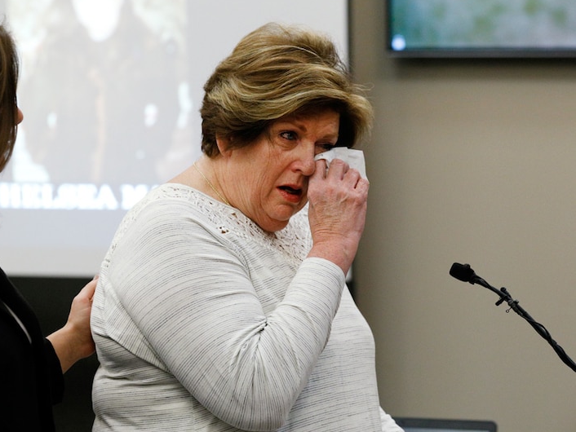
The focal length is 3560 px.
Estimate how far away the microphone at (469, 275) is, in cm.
415.1
